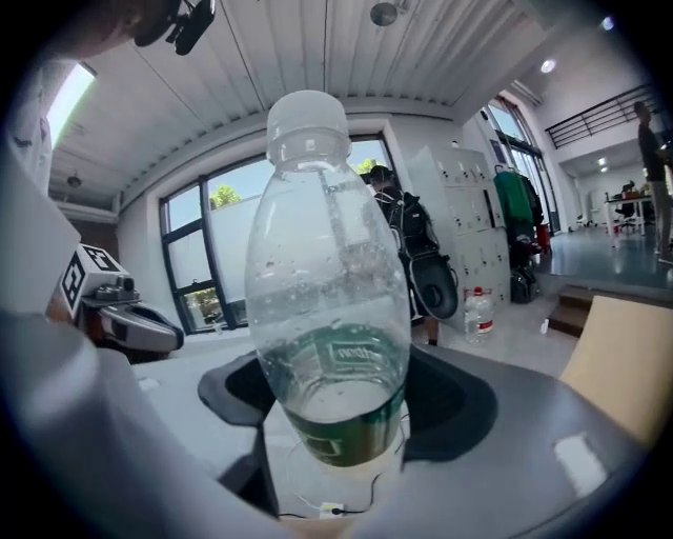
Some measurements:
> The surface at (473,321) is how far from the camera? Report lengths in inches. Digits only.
42.0
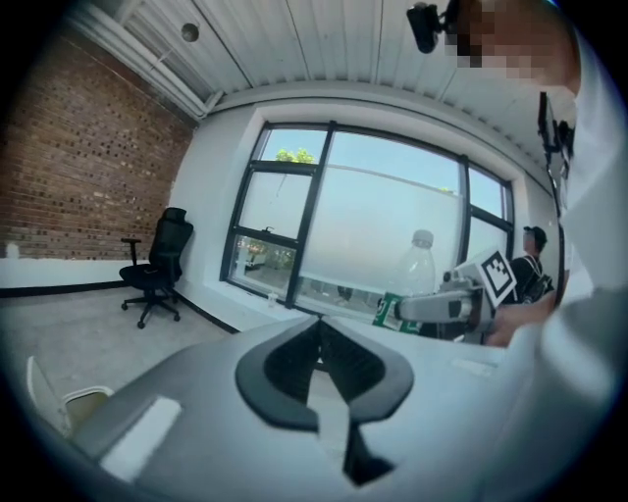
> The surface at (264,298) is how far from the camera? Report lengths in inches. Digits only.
57.1
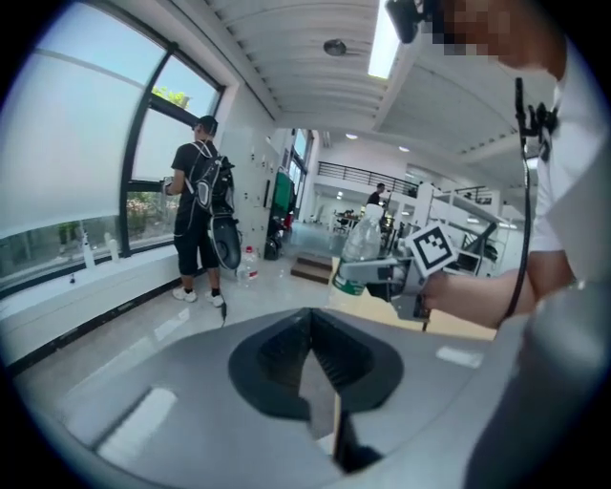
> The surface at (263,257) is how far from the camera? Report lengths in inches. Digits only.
95.1
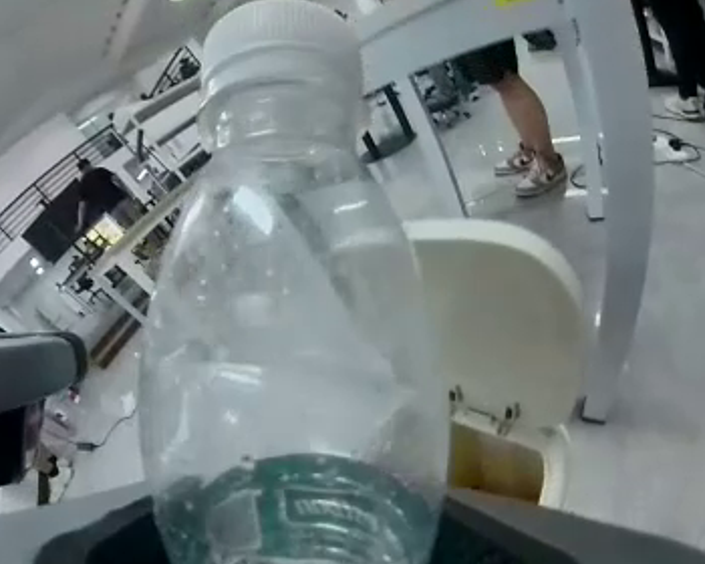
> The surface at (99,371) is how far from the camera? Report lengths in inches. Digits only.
92.4
